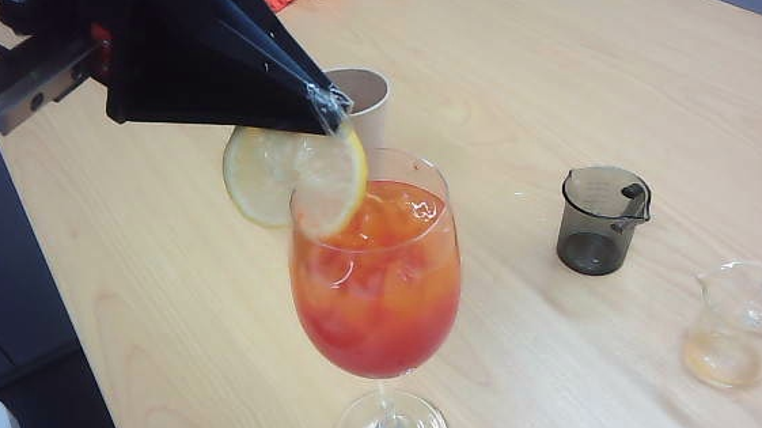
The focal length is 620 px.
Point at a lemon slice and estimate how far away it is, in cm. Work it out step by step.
Location: (269, 163)
Opposite edges: (226, 184), (366, 178)
Span in the image = √((366 − 226)² + (184 − 178)²) = 140 px
Actual span ≈ 5.9 cm
Depth = focal length × actual span ÷ span in the image = 620 × 5.9 ÷ 140 = 26.1 cm
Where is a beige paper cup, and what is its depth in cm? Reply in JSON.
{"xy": [366, 87], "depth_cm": 52.5}
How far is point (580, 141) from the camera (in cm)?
57.6
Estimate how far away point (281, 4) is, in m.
0.816
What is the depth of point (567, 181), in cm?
44.5
